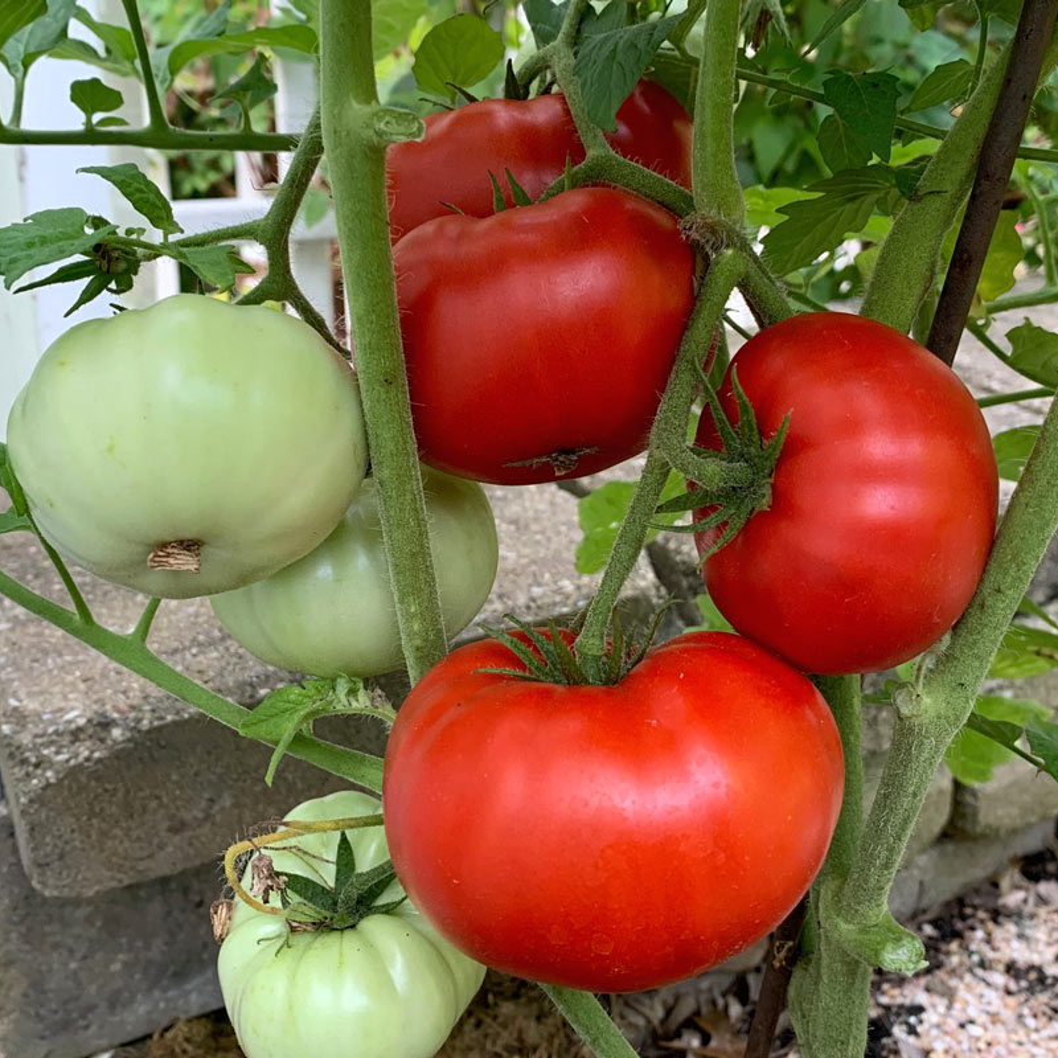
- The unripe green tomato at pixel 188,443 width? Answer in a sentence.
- A grasp on the unripe green tomato at pixel 188,443 requires a jaw opening of about 8.1 centimeters.
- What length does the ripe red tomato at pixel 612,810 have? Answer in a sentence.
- A ruler laid along the ripe red tomato at pixel 612,810 would read about 10.1 centimeters.
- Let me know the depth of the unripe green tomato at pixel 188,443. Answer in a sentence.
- The unripe green tomato at pixel 188,443 has a depth from the camera of 38.4 centimeters.
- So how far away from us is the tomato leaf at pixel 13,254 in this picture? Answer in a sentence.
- The distance between the lens and the tomato leaf at pixel 13,254 is 37.6 centimeters.
